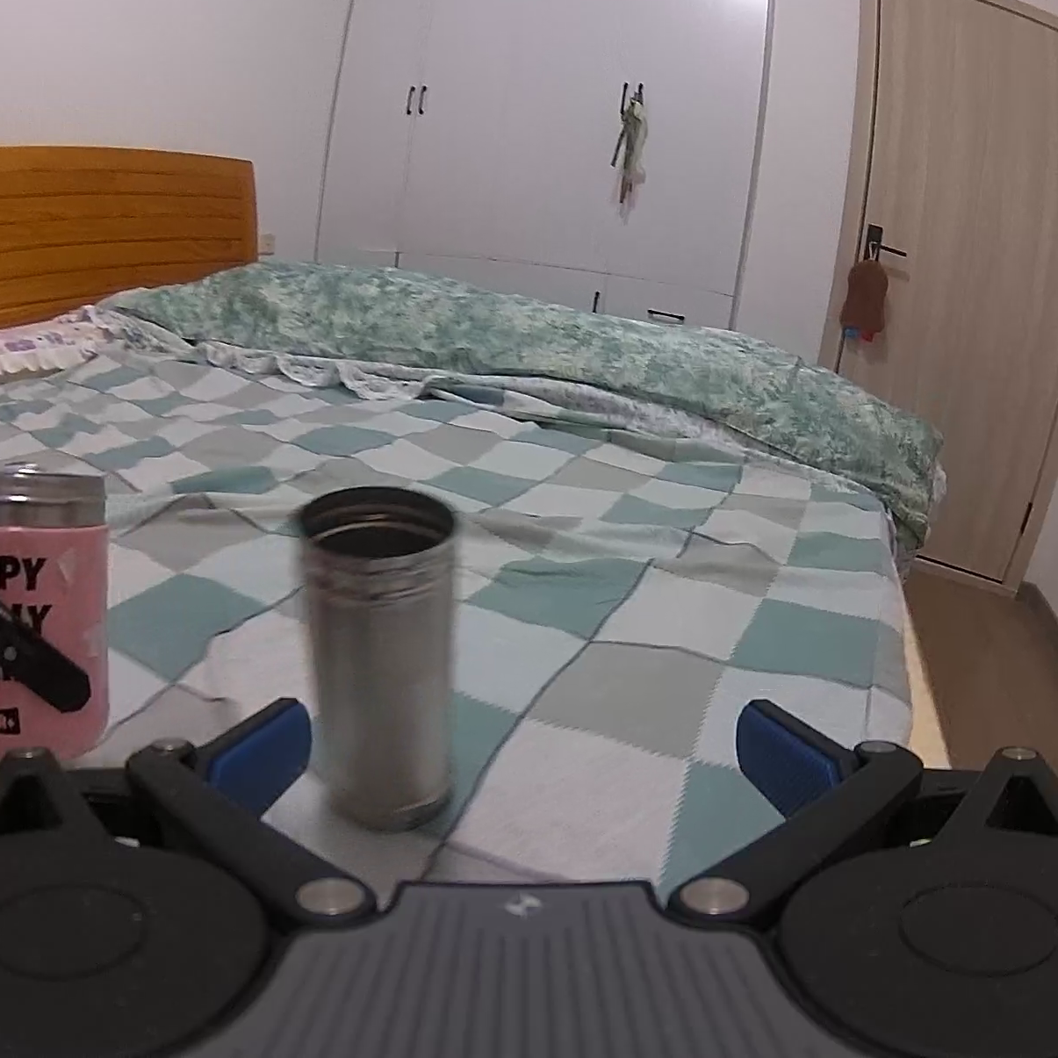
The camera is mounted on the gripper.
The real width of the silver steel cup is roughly 5.6 cm.
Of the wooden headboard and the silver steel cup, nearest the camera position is the silver steel cup.
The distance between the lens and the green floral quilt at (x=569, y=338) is 101.9 cm.
